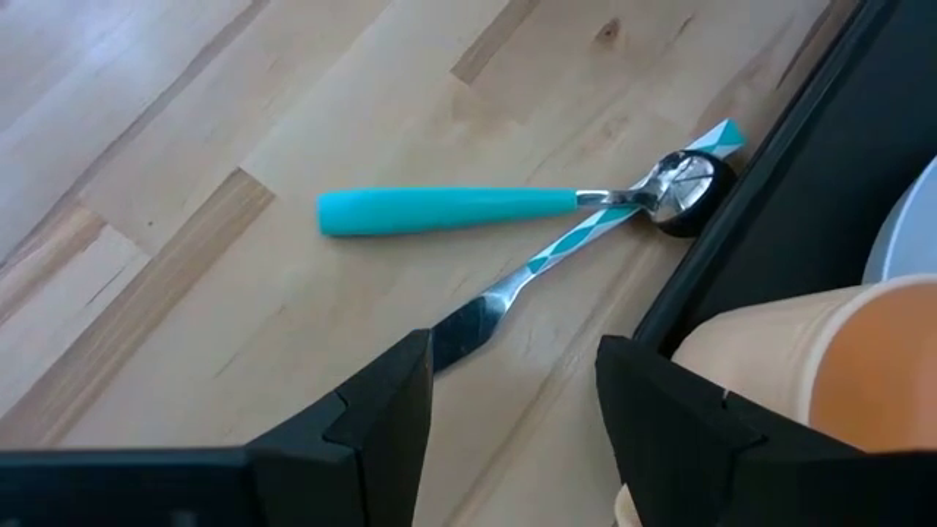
<question>Move the end effector until it points at the teal-handled spoon at (456, 208) — how far in each direction, sideways and vertical in inches?</question>
<answer>0.7 inches to the left / 0.4 inches up</answer>
<question>Looking at this frame, how far are the fingertips from the knife at (505, 294) in inches?</question>
<answer>3.8 inches</answer>
<question>what's the forward distance to the teal-handled spoon at (456, 208) from the fingertips along the approach axis
Give it in inches.</question>
<answer>4.1 inches</answer>
